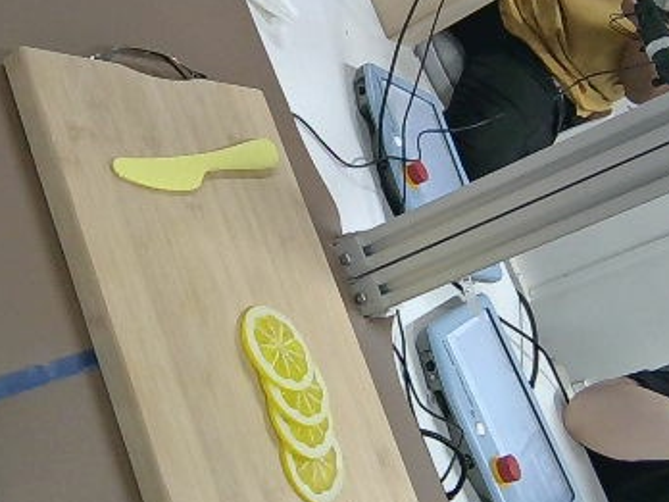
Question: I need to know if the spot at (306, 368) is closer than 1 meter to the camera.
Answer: yes

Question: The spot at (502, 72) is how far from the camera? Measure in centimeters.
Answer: 159.9 centimeters

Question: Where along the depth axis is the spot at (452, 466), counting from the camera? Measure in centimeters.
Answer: 96.3 centimeters

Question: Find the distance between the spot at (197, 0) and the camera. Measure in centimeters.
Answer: 68.6 centimeters

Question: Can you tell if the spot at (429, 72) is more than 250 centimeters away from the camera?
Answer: no

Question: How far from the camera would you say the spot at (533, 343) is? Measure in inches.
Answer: 50.7 inches

